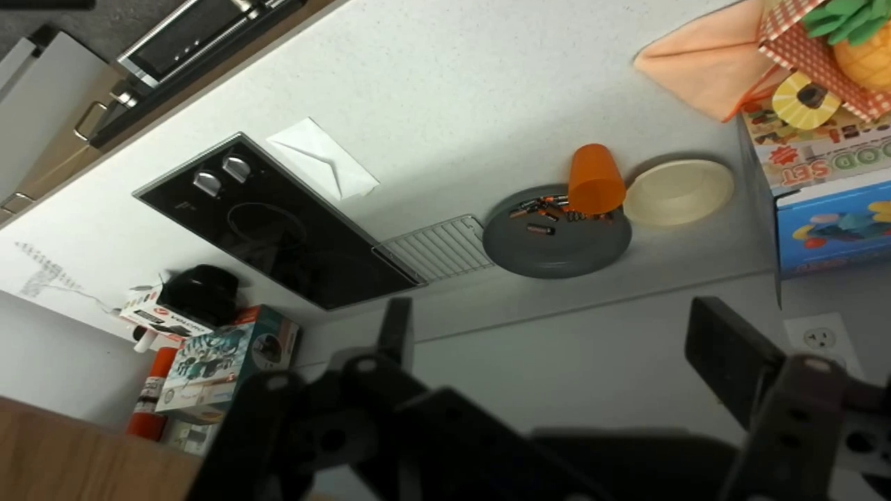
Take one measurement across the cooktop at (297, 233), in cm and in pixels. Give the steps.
Physical size: about 47.5 cm
Opposite edges: (186, 163), (392, 293)
Size in the image = sqrt((392 - 186)^2 + (293 - 163)^2) = 244 px
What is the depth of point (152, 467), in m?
0.25
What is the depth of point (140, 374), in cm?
154.8
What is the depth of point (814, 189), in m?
0.54
